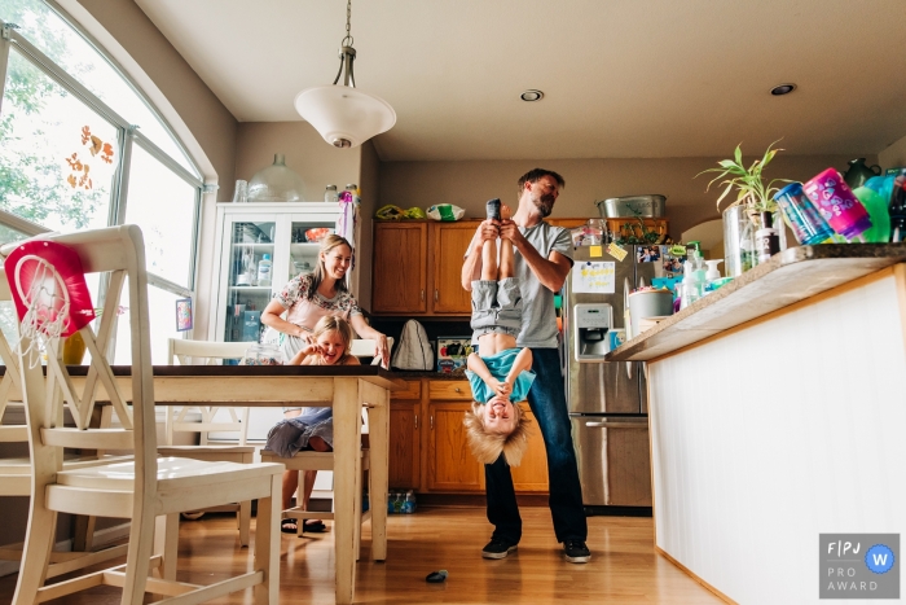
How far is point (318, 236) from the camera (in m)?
4.021
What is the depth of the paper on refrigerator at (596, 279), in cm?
396.7
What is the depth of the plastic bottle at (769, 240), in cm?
143.4
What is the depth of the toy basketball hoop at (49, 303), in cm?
125.9
